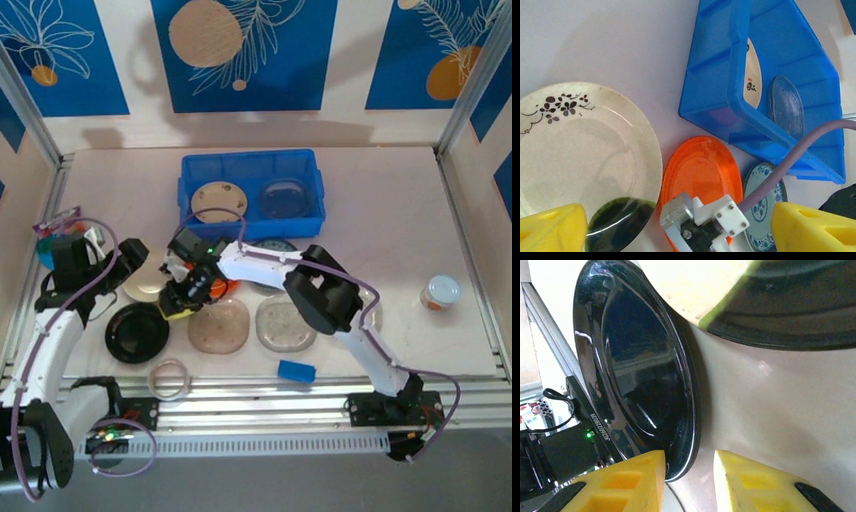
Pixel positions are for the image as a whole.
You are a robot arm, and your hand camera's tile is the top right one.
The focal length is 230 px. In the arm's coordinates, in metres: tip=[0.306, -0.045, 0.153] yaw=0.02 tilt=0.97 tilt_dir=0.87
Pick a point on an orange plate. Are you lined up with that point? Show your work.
Orange plate: at (701, 176)
Going straight down, the gripper lands at: (566, 199)
Error right in the image: about 0.161 m
Error up in the image: about 0.019 m
Image right, in the arm's axes = (cos(yaw), sin(yaw)) = (cos(0.02), sin(0.02)) = (1.000, 0.020)
Image up, in the arm's axes = (-sin(yaw), cos(yaw)) = (-0.020, 1.000)
Move = error right * image right + error up * image up = 0.161 * (1.000, 0.020) + 0.019 * (-0.020, 1.000) = (0.161, 0.022) m
Goal = tip + move = (0.306, -0.045) + (0.161, 0.022) = (0.467, -0.023) m
Length of the move = sqrt(0.161^2 + 0.022^2) = 0.162 m
Lined up (within 0.02 m)? 0.162 >= 0.02, so no
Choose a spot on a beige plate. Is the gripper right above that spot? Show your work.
Beige plate: at (568, 158)
Going straight down, the gripper lands at: (566, 199)
Error right in the image: about -0.001 m
Error up in the image: about 0.033 m
Image right, in the arm's axes = (cos(yaw), sin(yaw)) = (cos(0.02), sin(0.02)) = (1.000, 0.020)
Image up, in the arm's axes = (-sin(yaw), cos(yaw)) = (-0.020, 1.000)
Move = error right * image right + error up * image up = -0.001 * (1.000, 0.020) + 0.033 * (-0.020, 1.000) = (-0.002, 0.033) m
Goal = tip + move = (0.306, -0.045) + (-0.002, 0.033) = (0.304, -0.012) m
Length of the move = sqrt((-0.002)^2 + 0.033^2) = 0.033 m
Lined up (within 0.02 m)? 0.033 >= 0.02, so no
